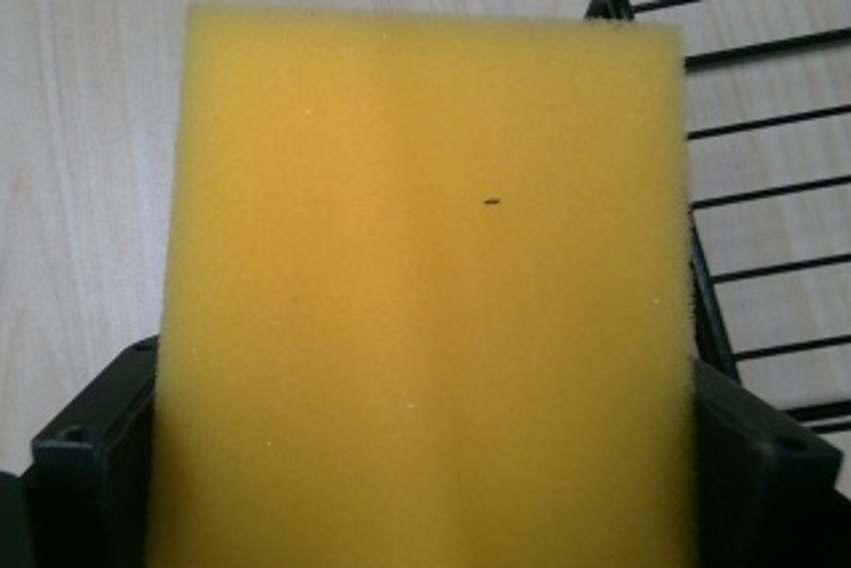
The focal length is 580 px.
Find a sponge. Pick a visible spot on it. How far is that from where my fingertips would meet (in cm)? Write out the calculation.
Where the fingertips would meet: at (387, 355), depth ≈ 11.2 cm
Sponge: at (424, 459), depth ≈ 6.9 cm
Ahead = object depth - fingertip depth = 6.9 - 11.2 = -4.3 cm
Right of the fingertips ≈ 0.1 cm
Down from the fingertips ≈ 1.0 cm
Total distance = sqrt(ahead^2 + right^2 + down^2) = sqrt((-4.3)^2 + 0.1^2 + 1.0^2) = 4.4 cm
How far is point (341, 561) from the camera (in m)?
0.07
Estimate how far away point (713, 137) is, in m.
0.17
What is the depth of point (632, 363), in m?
0.07
